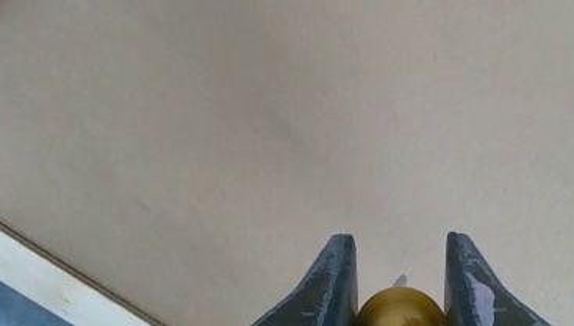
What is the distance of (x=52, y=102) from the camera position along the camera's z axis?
0.930ft

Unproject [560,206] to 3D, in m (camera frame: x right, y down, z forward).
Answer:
(0.128, 0.020, 0.301)

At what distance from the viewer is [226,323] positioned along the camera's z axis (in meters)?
0.284

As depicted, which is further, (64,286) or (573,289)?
(573,289)

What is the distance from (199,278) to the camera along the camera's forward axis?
0.284 m

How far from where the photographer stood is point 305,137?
0.956 ft

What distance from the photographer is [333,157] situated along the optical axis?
0.292m

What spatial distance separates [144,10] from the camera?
0.289 meters

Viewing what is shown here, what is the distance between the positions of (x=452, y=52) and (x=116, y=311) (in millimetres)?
177

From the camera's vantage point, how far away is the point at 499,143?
299 millimetres

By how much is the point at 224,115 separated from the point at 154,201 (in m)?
0.044

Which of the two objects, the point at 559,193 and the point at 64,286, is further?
the point at 559,193

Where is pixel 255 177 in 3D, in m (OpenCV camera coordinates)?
(-0.012, 0.006, 0.288)

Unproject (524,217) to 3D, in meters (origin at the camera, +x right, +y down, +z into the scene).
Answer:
(0.110, 0.025, 0.299)

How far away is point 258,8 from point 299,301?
0.681 ft

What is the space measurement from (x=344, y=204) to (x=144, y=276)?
0.280 feet

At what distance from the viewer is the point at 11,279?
10.62 inches

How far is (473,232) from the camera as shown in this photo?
11.65 inches

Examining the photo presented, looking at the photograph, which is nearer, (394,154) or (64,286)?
(64,286)

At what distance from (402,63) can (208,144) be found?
91 mm

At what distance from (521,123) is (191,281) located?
6.33 inches
